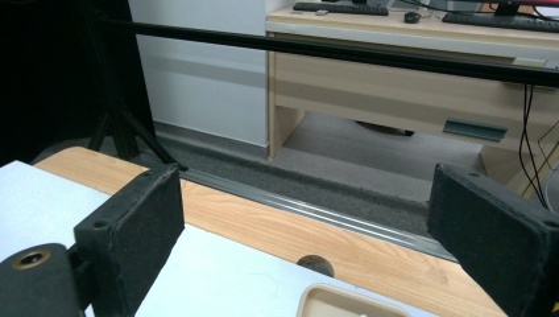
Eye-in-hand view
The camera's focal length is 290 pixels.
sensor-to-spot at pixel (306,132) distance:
75.5 inches.
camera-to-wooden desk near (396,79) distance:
46.6 inches.
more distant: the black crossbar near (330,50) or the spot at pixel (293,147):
The spot at pixel (293,147).
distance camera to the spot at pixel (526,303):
2.5 inches.
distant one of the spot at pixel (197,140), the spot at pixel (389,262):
The spot at pixel (197,140).
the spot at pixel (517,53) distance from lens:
37.5 inches.
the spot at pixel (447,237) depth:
3.5 inches.
